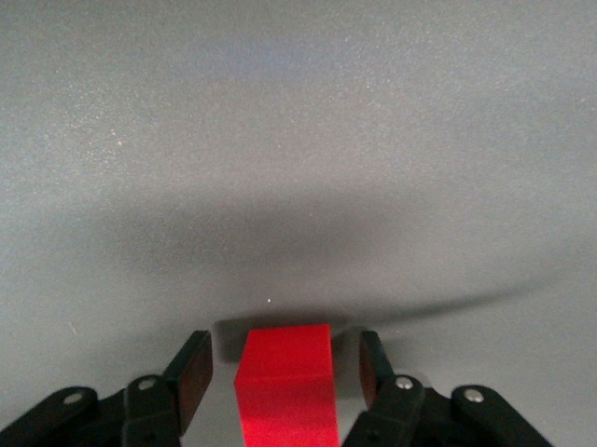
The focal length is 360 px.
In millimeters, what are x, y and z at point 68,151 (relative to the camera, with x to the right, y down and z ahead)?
(-90, -28, 138)

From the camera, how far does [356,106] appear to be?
0.133 m

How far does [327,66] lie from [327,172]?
0.038m

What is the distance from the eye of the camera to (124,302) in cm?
15.1

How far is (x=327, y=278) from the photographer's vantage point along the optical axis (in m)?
0.147

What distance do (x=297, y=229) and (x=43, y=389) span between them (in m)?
0.137

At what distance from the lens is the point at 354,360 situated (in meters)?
0.156

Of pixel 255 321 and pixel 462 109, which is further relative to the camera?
pixel 255 321

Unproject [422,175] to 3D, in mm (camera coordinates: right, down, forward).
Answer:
(46, -19, 138)

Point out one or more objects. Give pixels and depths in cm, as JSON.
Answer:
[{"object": "red cube", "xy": [287, 380], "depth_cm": 12.1}]

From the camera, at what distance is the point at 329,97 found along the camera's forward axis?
13.2cm

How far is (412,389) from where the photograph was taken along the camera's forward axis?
108 mm

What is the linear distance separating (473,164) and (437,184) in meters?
0.015

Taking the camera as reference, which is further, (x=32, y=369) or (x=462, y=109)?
(x=32, y=369)

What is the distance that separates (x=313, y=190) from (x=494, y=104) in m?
0.073

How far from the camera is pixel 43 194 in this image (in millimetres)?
142

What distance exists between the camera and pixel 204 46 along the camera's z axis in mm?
129

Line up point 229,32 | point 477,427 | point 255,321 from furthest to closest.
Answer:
point 255,321
point 229,32
point 477,427
